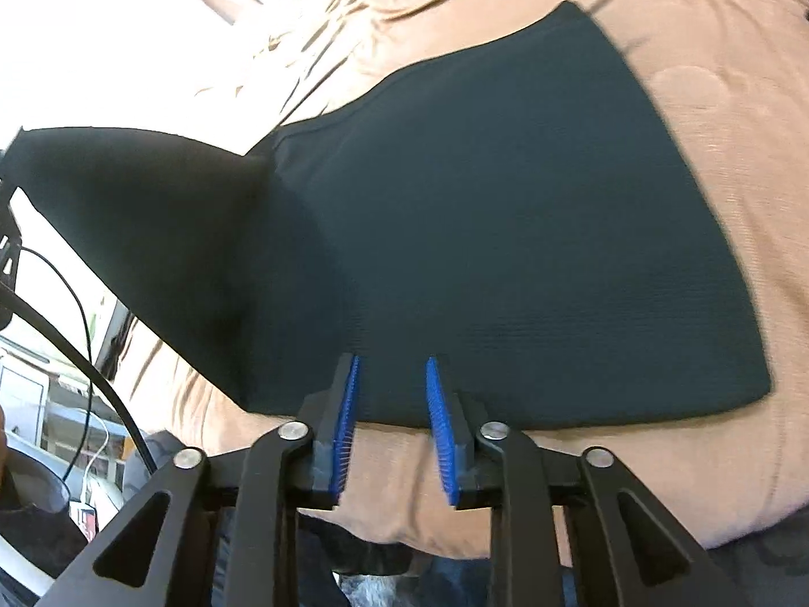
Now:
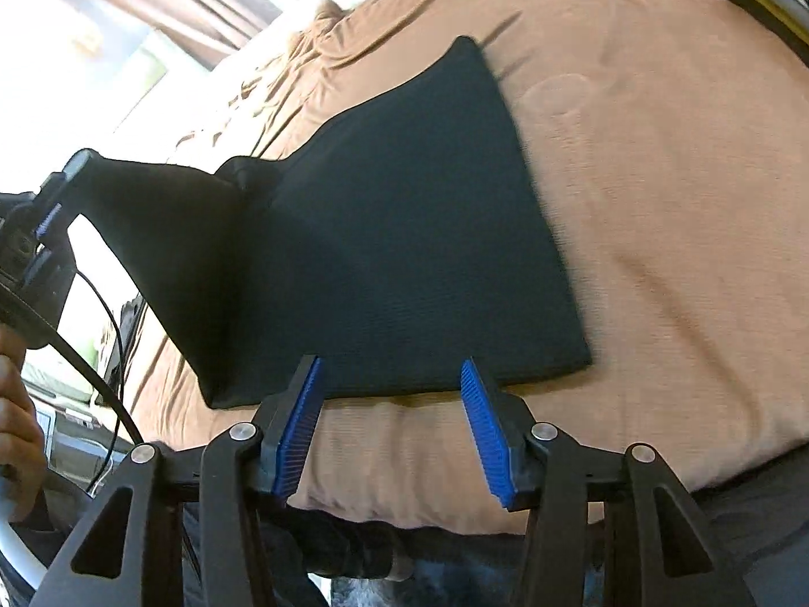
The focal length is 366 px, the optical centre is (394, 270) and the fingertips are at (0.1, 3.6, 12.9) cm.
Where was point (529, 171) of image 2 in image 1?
[682, 167]
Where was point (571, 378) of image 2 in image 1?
[740, 410]
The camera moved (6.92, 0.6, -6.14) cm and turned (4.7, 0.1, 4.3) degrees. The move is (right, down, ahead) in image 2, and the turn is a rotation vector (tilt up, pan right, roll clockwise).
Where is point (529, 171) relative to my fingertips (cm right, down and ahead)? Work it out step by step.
Same point in image 1: (682, 167)
Lens distortion: too large to triangulate
Depth ~ 21.0 cm
Right of the camera ~ 8.4 cm
Down from the camera ~ -6.2 cm
Offset = (right, down, depth) - fingertips = (8.4, -6.2, 21.0) - (0.1, 3.6, 12.9) = (8.3, -9.8, 8.1) cm
Would closing now pinch that exact spot? no
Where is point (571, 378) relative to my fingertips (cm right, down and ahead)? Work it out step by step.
Same point in image 1: (740, 410)
Lens distortion: too large to triangulate
Depth ~ 14.0 cm
Right of the camera ~ 7.7 cm
Down from the camera ~ 4.6 cm
Offset = (right, down, depth) - fingertips = (7.7, 4.6, 14.0) - (0.1, 3.6, 12.9) = (7.6, 1.0, 1.1) cm
Would closing now pinch that exact spot? no
